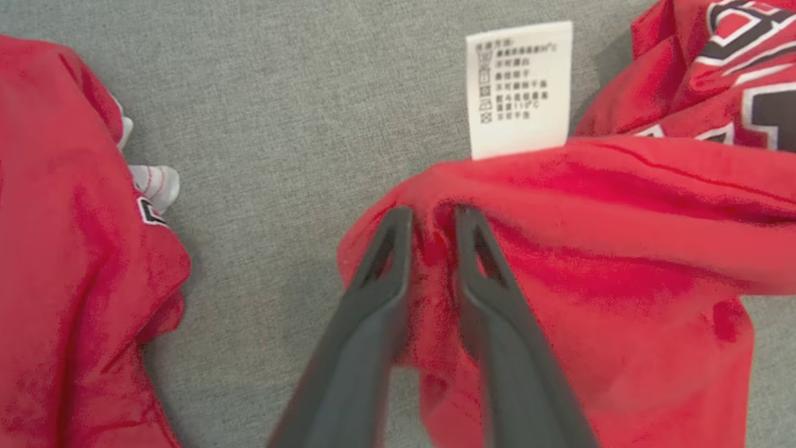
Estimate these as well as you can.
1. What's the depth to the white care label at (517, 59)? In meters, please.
Its depth is about 0.113 m.
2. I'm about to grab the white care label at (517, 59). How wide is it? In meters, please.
Around 0.026 m across.
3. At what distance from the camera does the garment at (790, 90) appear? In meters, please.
It's roughly 0.154 m from the lens.
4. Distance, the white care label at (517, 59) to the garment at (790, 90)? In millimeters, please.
111 mm
